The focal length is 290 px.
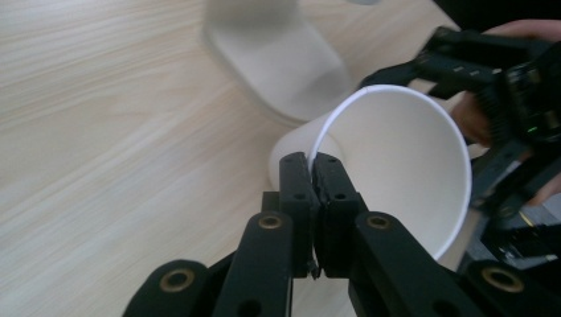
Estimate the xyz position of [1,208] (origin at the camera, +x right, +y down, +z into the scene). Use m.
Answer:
(-0.141, 0.025, 0.145)

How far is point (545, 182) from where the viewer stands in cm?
16.2

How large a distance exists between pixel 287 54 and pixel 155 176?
146 millimetres

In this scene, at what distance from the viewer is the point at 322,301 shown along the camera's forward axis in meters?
0.18

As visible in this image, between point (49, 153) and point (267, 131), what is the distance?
0.447 feet

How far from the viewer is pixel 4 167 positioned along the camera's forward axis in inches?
5.97

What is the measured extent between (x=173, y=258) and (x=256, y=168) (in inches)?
3.08

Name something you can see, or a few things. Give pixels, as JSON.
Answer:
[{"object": "paper cup", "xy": [397, 164]}]

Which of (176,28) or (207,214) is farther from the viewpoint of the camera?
(176,28)

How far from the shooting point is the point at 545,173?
161 mm

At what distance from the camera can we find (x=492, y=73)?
0.18m

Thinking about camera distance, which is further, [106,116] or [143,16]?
[143,16]

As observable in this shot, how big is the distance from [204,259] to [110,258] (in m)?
0.05

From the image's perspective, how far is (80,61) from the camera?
0.614ft

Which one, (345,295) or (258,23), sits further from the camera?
(258,23)

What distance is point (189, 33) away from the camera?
229 millimetres

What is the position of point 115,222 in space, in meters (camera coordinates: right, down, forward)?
(-0.093, 0.036, 0.160)

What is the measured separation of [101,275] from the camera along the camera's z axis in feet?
0.49
